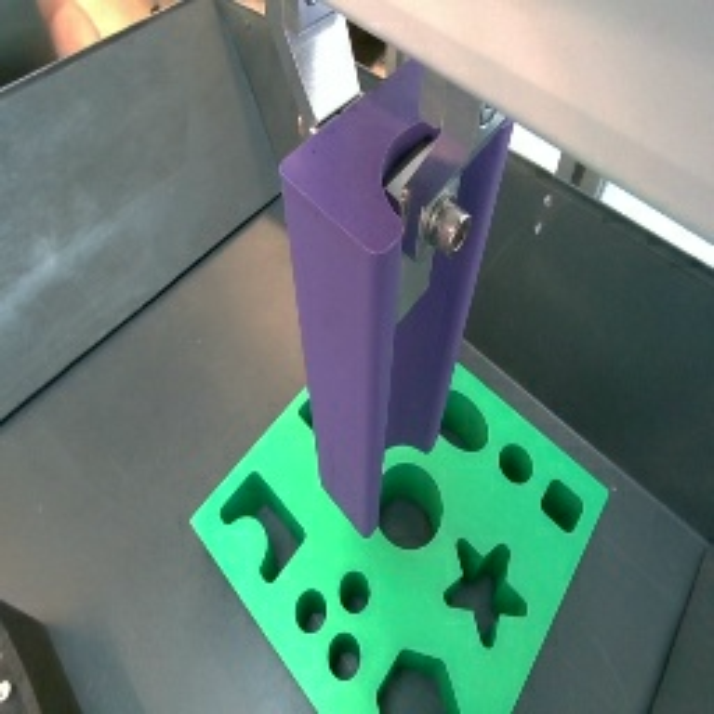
1. Of the spot at (528, 472) and the spot at (322, 389), which sits deeper in the scene?
spot at (528, 472)
2. Estimate the distance between the camera and the spot at (171, 96). Report lengths in cm. Leave out the unit.
49.9
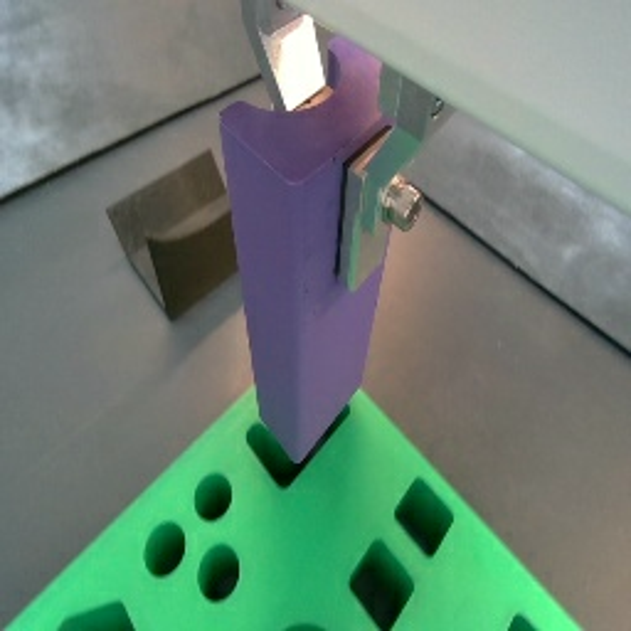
3. Of the spot at (385, 205) and the spot at (92, 531), which sits deeper in the scene?
spot at (92, 531)
4. Estimate the distance between the camera and the spot at (304, 284). Report lengths in cm. Leave out the unit.
14.1
